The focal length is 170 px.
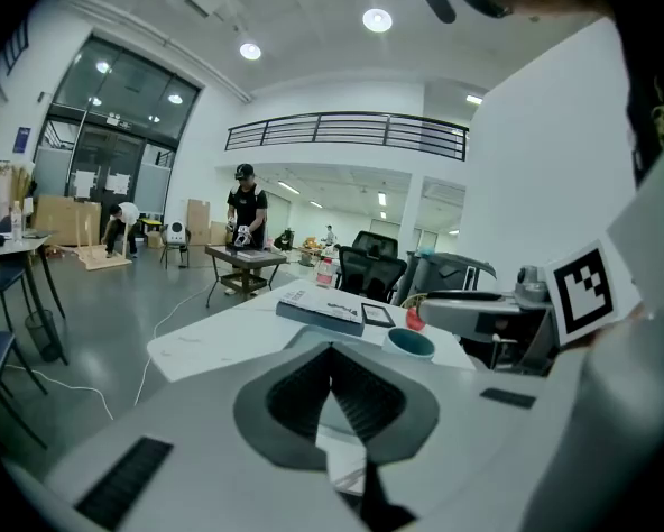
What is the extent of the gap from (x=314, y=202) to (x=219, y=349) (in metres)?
6.02

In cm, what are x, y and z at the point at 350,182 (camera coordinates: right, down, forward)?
(47.9, -212.7, 402.0)

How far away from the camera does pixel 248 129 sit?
3670 millimetres

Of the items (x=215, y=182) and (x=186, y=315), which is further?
(x=215, y=182)

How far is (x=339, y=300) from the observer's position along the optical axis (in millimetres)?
552

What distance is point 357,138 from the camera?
2.83 m

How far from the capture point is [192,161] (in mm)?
3313

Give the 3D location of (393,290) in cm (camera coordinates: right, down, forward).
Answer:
(58.2, 23.2, 156.0)

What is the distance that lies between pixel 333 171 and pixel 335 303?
3687 millimetres

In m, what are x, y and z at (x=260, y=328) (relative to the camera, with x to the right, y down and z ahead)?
(-0.174, 0.155, 0.386)

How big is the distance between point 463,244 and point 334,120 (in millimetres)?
3387

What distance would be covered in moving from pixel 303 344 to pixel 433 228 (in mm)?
5824

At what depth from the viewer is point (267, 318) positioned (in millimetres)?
435

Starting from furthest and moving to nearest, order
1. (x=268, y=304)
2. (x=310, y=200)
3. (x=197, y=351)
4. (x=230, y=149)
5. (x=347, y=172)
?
(x=310, y=200) → (x=230, y=149) → (x=347, y=172) → (x=268, y=304) → (x=197, y=351)

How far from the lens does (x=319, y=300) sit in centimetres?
51.8

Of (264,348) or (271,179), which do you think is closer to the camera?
(264,348)

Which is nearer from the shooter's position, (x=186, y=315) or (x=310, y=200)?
(x=186, y=315)

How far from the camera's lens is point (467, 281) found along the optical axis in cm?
110.1

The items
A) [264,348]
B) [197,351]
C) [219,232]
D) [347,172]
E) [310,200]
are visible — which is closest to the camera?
[197,351]

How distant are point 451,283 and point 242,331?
1.36 m

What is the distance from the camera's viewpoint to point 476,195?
6.062 ft

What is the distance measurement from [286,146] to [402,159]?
2499 mm

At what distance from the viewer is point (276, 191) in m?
5.69
